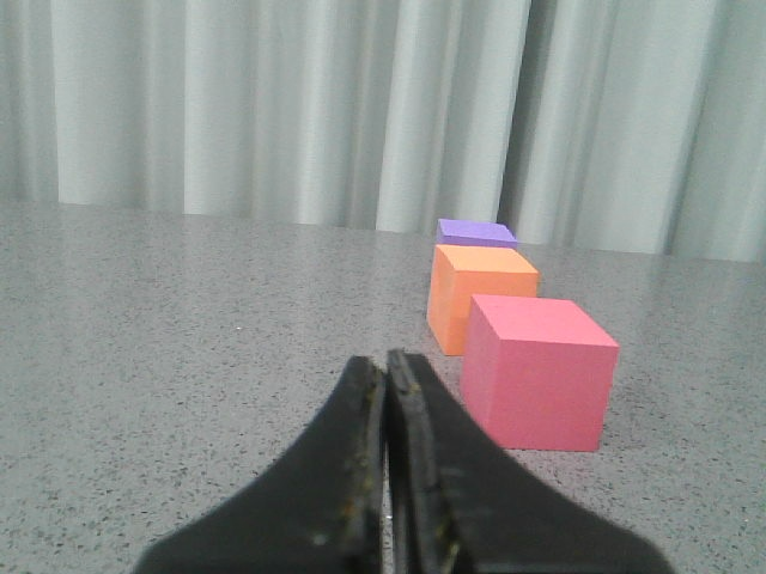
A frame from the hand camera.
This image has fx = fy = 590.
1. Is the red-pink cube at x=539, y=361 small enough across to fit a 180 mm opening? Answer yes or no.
yes
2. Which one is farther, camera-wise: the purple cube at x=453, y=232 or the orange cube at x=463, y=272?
Looks like the purple cube.
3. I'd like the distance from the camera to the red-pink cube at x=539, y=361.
28.4 cm from the camera.
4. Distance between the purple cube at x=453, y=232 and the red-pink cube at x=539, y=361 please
~21.0 cm
